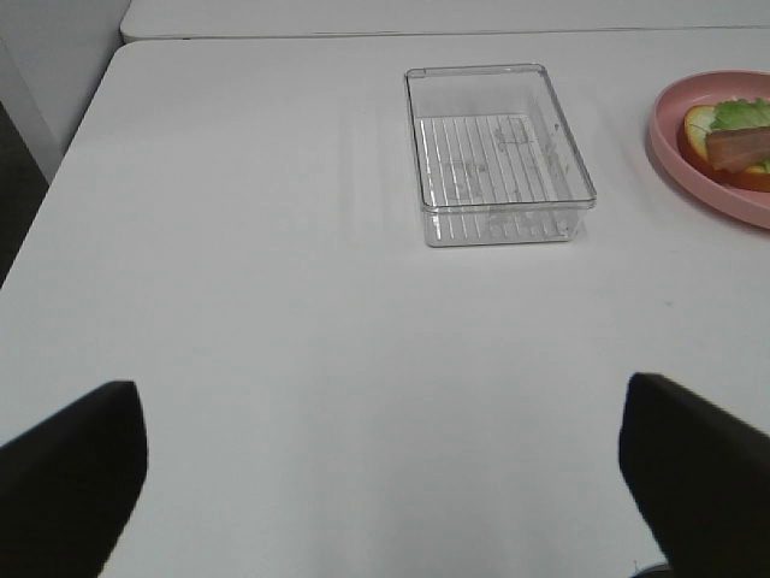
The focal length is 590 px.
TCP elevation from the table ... 243 mm.
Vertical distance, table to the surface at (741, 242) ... 0 mm.
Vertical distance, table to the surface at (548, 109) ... 40 mm.
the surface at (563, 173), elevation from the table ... 24 mm.
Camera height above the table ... 356 mm.
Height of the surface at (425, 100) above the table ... 18 mm.
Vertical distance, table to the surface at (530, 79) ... 41 mm.
